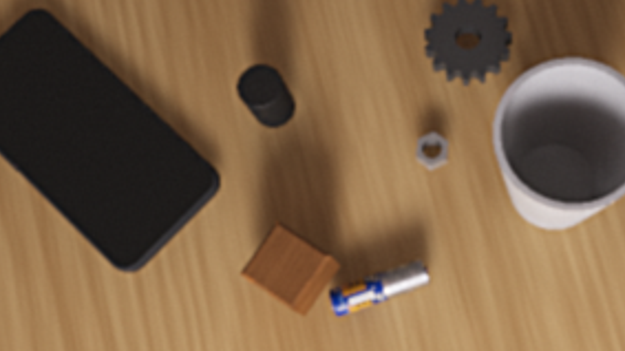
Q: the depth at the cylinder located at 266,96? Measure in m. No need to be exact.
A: The cylinder located at 266,96 sits about 0.41 metres away.
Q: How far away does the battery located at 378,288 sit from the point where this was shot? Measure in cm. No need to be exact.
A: Approximately 39 centimetres.
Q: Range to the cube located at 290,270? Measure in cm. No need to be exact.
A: Roughly 39 centimetres from the viewpoint.
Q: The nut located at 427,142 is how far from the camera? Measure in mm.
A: About 418 millimetres.
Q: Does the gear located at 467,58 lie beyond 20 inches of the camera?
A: no
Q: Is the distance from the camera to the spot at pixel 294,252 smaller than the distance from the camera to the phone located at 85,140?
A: yes
